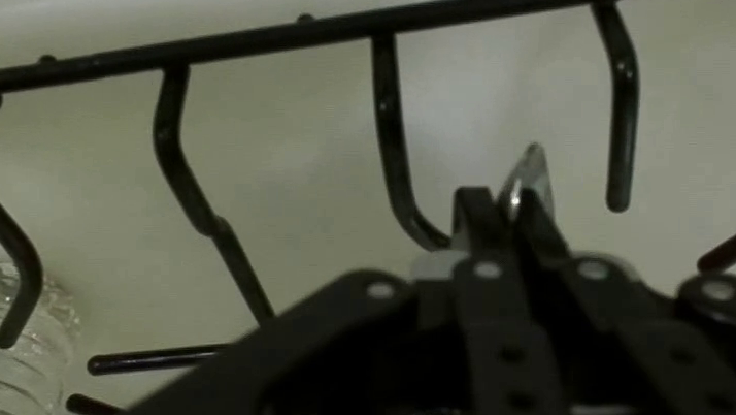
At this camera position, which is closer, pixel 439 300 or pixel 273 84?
pixel 439 300

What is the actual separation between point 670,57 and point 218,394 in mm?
181

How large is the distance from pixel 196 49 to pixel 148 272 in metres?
0.122

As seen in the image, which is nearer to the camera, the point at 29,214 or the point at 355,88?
the point at 355,88

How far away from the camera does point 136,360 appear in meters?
0.274

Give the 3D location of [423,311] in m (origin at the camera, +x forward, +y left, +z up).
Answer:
(0.125, -0.009, -0.017)

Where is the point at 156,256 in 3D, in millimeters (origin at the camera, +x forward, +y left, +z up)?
(287, 80, -18)

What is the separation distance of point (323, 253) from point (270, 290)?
30 millimetres

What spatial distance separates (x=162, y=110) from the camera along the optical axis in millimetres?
192

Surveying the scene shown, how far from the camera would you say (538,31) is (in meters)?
0.217

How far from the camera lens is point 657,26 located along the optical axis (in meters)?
0.216

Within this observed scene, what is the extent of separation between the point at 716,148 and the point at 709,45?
0.141 feet

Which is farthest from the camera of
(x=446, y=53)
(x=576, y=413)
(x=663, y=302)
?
(x=446, y=53)

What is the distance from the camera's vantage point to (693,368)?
0.097 m

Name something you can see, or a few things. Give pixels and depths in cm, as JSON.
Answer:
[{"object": "spoon", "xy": [530, 172], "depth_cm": 17.2}]

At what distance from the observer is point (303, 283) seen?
29.8 centimetres

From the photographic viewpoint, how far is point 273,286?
0.298m

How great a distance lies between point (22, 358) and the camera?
268mm
